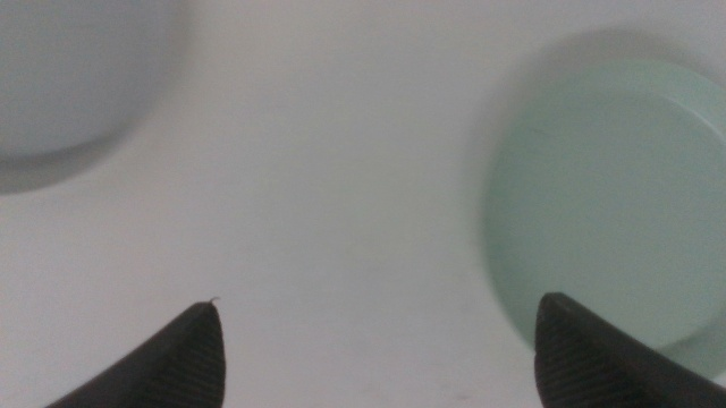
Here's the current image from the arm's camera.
Euclidean distance, fingertips → the green bowl at (614, 204)? Use a full sentence. -> The green bowl at (614, 204) lies roughly 9.3 inches from the fingertips.
Euclidean distance, fingertips → the grey bowl at (68, 78)? Use a full sentence. -> The grey bowl at (68, 78) lies roughly 9.4 inches from the fingertips.
